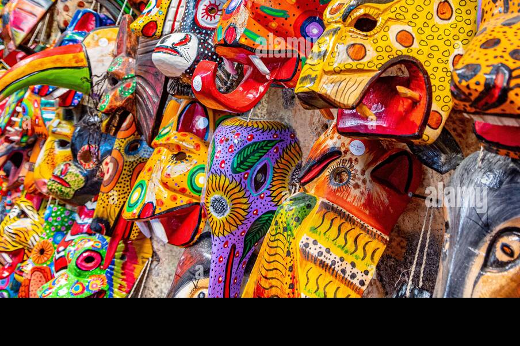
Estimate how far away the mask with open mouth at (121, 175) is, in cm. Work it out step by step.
Endpoints: (137, 130), (91, 229)
Physical span ≈ 24.4 cm
Span in pixels = √((137 - 91)² + (229 - 130)²) = 109 px
Focal length ≈ 820 px
Distance = focal length × physical span / span in pixels = 820 × 24.4 / 109 = 183.6 cm
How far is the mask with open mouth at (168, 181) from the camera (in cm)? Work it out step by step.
Endpoints: (202, 104), (147, 237)
Physical span ≈ 27.4 cm
Span in pixels = √((202 - 147)² + (237 - 104)²) = 144 px
Distance = focal length × physical span / span in pixels = 820 × 27.4 / 144 = 156.0 cm
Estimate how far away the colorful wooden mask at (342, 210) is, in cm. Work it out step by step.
Endpoints: (242, 296), (419, 162)
Physical span ≈ 28.9 cm
Span in pixels = √((419 - 242)² + (296 - 162)²) = 222 px
Distance = focal length × physical span / span in pixels = 820 × 28.9 / 222 = 106.7 cm
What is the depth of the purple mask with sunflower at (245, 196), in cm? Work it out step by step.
Endpoints: (260, 120), (234, 297)
Physical span ≈ 29.3 cm
Span in pixels = √((260 - 234)² + (297 - 120)²) = 179 px
Distance = focal length × physical span / span in pixels = 820 × 29.3 / 179 = 134.2 cm
